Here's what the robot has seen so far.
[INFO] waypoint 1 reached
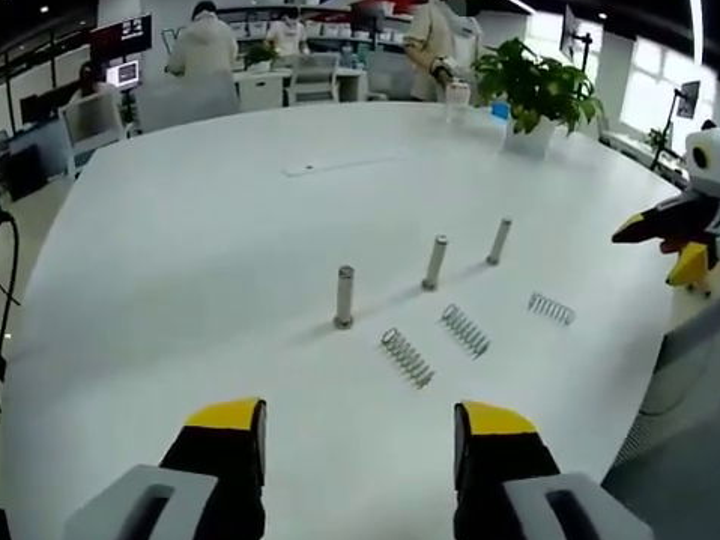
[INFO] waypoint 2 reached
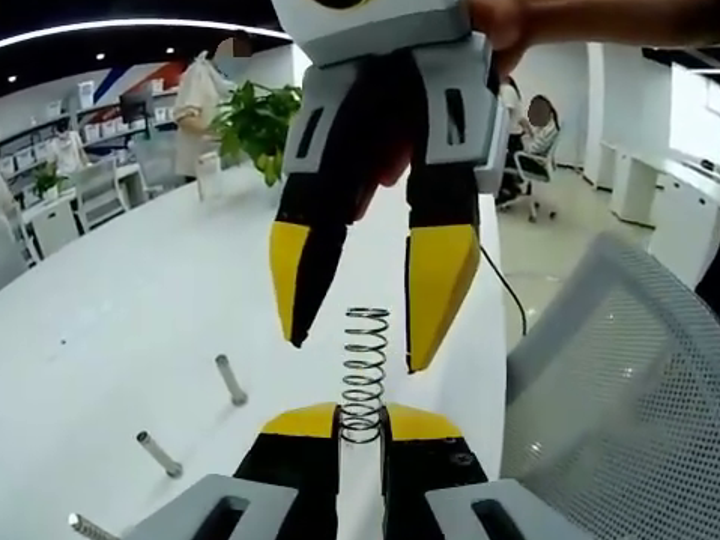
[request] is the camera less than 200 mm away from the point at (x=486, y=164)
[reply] Yes
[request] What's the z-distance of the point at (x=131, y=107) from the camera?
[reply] Approx. 2874 mm
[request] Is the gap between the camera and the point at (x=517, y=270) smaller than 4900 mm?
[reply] Yes
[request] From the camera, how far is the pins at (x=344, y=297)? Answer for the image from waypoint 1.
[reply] Approx. 247 mm
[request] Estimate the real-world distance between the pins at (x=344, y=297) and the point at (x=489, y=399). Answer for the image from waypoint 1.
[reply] Approx. 140 mm
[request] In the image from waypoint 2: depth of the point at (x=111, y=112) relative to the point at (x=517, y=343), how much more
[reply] Approx. 3246 mm
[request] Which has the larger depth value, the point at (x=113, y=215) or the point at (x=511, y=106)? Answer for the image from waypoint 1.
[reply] The point at (x=511, y=106)
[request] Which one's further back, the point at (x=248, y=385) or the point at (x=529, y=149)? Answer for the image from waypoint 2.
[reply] The point at (x=529, y=149)
